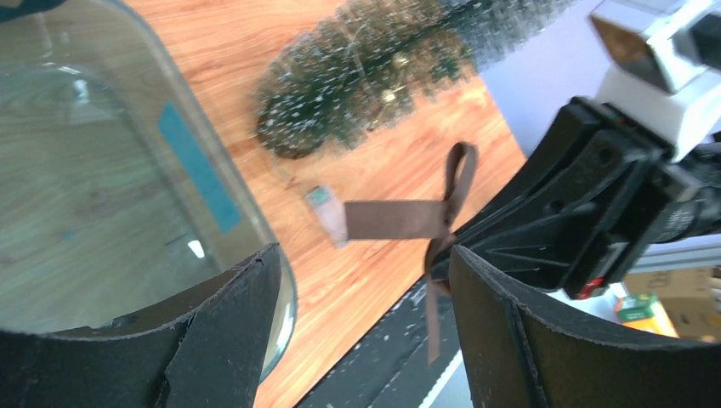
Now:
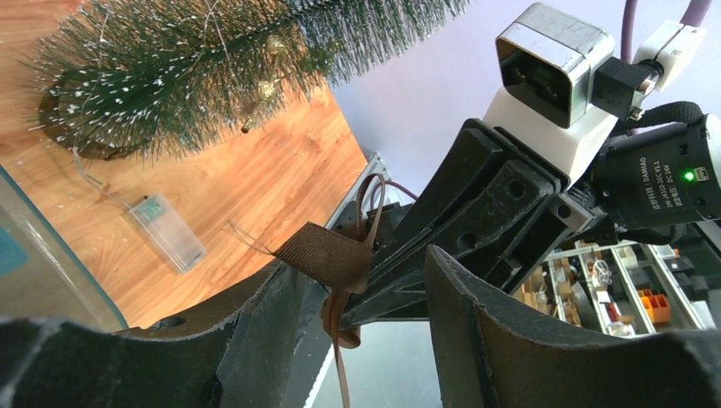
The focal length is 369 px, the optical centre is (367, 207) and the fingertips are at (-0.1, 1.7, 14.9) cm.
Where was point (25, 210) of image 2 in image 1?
[244, 192]
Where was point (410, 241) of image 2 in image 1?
[503, 208]
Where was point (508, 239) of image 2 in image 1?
[601, 208]
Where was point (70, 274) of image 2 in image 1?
[266, 237]
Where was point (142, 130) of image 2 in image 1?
[310, 134]
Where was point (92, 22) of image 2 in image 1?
[284, 62]
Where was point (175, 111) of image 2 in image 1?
[330, 119]
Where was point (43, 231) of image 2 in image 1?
[253, 206]
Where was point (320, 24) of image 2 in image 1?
[439, 37]
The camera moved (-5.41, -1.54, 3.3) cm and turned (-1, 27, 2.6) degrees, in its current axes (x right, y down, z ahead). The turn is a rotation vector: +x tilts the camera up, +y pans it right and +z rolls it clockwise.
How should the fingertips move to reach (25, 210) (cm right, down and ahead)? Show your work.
Same point in image 1: (244, 192)
Lens distortion: small, but there's too little parallax to triangulate reliably
Depth ≈ 20.2 cm
Right of the camera ≈ -19.0 cm
Down from the camera ≈ 0.2 cm
Offset = (right, down, depth) − fingertips = (-19.0, 0.2, 20.2) − (-0.1, 1.7, 14.9) = (-18.9, -1.5, 5.3) cm
If I closed now, would that point be between the fingertips? no
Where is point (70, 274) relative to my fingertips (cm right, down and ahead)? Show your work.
Same point in image 1: (266, 237)
Lens distortion: too large to triangulate
Depth ≈ 21.1 cm
Right of the camera ≈ -17.3 cm
Down from the camera ≈ 3.9 cm
Offset = (right, down, depth) − fingertips = (-17.3, 3.9, 21.1) − (-0.1, 1.7, 14.9) = (-17.2, 2.2, 6.2) cm
If I closed now, would that point be between the fingertips? no
